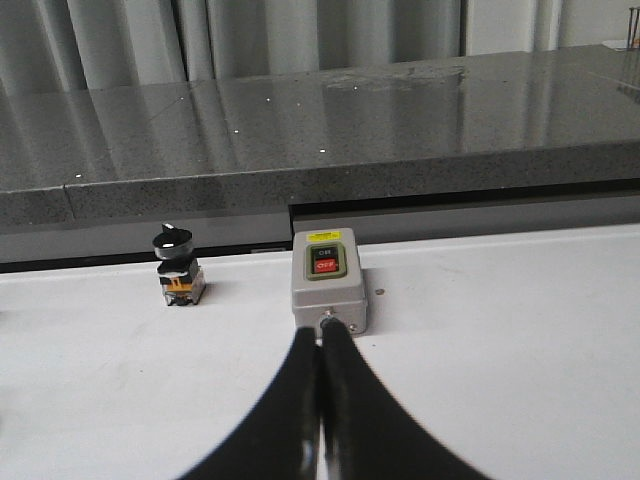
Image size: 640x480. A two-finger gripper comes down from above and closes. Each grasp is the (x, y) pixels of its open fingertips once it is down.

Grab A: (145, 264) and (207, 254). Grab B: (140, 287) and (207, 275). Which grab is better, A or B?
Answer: A

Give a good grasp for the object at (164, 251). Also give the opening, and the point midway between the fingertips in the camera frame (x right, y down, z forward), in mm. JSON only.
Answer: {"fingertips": [[145, 265], [208, 250]], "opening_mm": 56, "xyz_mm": [-126, 26, 448]}

